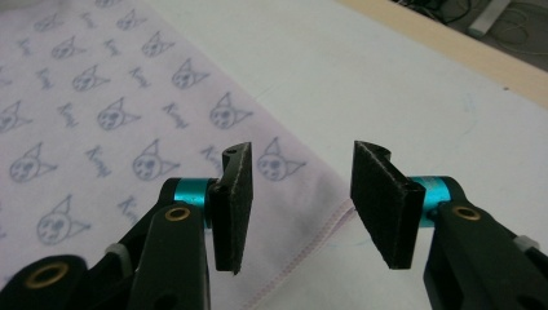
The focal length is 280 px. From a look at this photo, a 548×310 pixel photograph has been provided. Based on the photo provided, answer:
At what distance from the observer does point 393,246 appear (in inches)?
2.97

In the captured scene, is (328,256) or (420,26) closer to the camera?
(328,256)

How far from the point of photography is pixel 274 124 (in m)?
0.201

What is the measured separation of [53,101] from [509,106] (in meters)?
0.359

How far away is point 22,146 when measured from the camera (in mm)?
199

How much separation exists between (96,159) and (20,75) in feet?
0.445

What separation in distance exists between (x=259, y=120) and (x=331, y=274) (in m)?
0.111

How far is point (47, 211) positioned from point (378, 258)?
19.8 cm

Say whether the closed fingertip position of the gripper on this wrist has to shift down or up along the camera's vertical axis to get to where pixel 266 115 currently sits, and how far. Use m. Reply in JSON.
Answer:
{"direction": "up", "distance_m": 0.035}

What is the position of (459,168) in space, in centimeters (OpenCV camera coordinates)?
(12.5, 1.0, 18.8)

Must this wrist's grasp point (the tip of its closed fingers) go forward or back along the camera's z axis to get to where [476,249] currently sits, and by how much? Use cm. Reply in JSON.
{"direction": "back", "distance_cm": 5.6}

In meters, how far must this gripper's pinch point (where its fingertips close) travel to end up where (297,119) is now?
0.104

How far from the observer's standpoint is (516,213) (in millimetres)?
171

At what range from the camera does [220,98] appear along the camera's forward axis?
216 millimetres

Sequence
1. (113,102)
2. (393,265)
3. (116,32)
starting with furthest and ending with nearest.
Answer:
1. (116,32)
2. (113,102)
3. (393,265)

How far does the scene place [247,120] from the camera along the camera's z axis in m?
0.204

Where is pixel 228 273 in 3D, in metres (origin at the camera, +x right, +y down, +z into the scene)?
(-0.025, 0.065, 0.154)

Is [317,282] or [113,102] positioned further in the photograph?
[113,102]

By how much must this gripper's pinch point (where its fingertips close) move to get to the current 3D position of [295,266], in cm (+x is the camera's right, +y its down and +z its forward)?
(0.3, 5.6, 4.3)

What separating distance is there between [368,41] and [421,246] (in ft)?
0.611

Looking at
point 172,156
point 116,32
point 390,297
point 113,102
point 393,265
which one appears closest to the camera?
point 393,265

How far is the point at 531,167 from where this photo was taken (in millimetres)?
188

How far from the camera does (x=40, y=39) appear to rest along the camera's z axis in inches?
10.65

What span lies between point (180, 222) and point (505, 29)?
1.737 m

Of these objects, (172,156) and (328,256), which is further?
(172,156)

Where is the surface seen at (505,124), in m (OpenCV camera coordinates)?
(0.173, -0.022, 0.207)

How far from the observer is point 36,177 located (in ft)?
0.601
